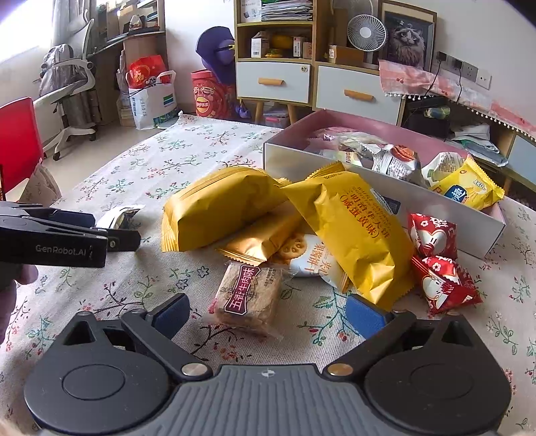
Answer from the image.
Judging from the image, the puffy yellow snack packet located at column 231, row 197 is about 0.100 m long.
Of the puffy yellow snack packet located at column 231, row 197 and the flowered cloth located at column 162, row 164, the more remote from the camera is the flowered cloth.
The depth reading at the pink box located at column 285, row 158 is 0.228 m.
